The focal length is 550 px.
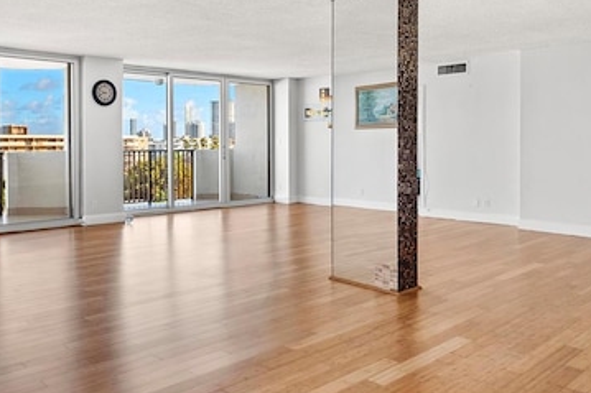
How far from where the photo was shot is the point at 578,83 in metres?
7.38

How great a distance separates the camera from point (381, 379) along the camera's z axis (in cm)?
291

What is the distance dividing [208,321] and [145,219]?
16.8 ft

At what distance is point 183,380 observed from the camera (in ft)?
9.07

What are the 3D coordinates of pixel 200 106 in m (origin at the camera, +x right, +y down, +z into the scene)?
(-1.78, -1.67, 9.87)

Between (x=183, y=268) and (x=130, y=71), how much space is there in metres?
4.77

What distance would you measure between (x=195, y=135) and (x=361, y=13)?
5.79 metres

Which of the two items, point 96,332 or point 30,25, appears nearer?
point 96,332

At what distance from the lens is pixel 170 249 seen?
613cm

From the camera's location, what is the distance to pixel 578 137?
743cm

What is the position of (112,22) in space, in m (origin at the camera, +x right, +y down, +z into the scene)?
(-1.92, -1.83, 5.42)

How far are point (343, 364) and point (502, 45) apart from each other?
5768mm

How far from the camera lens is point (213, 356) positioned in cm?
310

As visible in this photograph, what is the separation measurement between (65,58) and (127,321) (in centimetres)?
529

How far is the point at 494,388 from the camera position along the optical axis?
2.88 m

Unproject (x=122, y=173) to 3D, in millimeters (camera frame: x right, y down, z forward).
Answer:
(-2705, -353, 8276)

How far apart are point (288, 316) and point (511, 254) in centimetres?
332

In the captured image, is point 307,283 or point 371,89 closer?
point 307,283

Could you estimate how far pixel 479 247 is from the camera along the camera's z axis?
6592 millimetres

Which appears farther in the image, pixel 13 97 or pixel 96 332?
pixel 13 97

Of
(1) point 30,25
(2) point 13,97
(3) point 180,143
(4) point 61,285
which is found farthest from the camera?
(3) point 180,143

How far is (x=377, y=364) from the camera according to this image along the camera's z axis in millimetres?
3091

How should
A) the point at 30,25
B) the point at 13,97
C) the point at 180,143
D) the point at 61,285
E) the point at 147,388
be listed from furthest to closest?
the point at 180,143 → the point at 13,97 → the point at 30,25 → the point at 61,285 → the point at 147,388
